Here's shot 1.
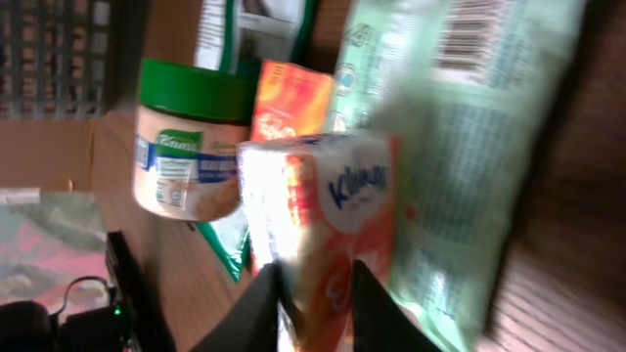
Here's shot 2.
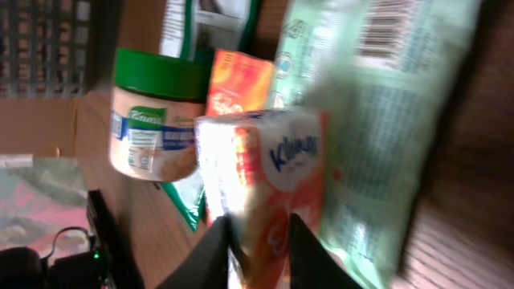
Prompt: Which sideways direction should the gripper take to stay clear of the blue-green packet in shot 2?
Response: Left

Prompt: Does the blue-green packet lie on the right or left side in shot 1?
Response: Right

